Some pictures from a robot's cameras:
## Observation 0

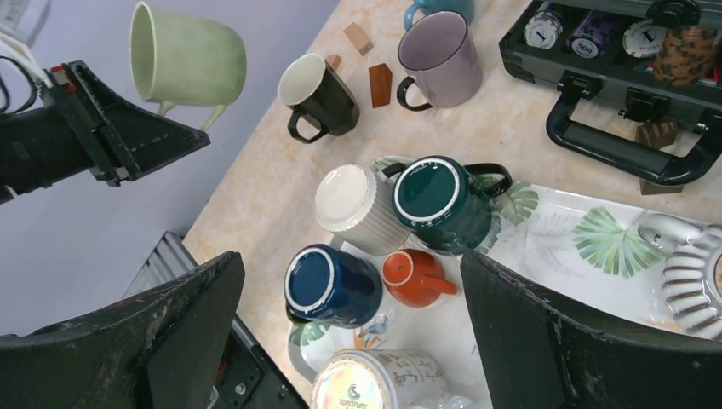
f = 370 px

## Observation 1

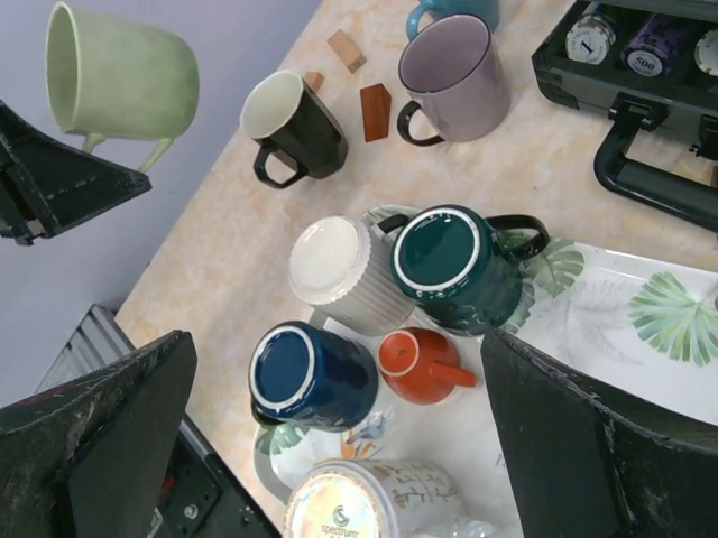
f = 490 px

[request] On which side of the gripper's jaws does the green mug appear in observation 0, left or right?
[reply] left
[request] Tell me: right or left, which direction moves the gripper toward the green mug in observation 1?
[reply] left
